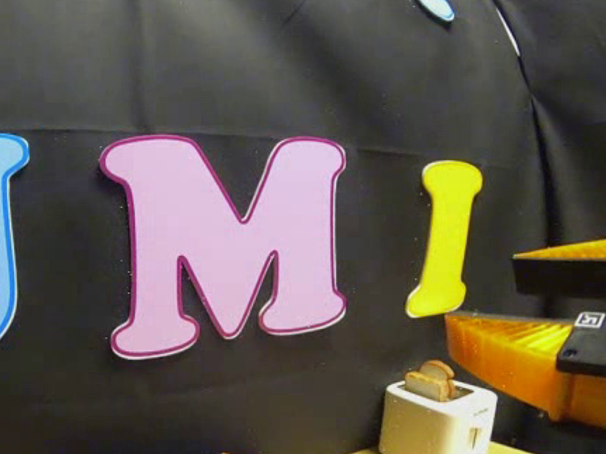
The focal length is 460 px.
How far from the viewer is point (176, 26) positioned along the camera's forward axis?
57.4 cm

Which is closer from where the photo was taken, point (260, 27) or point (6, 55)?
point (6, 55)

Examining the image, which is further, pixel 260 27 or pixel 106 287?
pixel 260 27

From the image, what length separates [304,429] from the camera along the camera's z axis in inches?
27.28

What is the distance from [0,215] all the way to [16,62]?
232mm

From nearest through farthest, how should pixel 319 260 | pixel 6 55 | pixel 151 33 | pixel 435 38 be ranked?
1. pixel 6 55
2. pixel 151 33
3. pixel 319 260
4. pixel 435 38

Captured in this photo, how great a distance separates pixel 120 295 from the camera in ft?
1.65

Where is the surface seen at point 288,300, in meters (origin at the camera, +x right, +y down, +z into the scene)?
(-0.017, 0.114, 0.632)

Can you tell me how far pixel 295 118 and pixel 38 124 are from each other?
366mm

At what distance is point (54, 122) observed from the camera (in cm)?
46.7

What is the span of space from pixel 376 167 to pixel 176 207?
354 mm

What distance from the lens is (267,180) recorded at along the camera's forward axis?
619 mm

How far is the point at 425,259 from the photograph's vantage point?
79.7 centimetres

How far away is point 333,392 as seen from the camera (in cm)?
71.4

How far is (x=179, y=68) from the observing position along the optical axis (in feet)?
1.86

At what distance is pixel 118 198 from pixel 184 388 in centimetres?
30.2

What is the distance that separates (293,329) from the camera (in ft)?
2.09

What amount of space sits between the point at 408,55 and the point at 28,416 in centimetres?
93.6

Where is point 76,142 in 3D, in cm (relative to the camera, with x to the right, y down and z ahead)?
(-26.3, -12.1, 48.1)

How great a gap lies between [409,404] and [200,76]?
2.244ft

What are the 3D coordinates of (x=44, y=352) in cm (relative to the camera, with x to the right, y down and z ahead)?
(-30.0, 17.5, 45.3)

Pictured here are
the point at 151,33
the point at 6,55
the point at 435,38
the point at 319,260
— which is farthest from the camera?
the point at 435,38
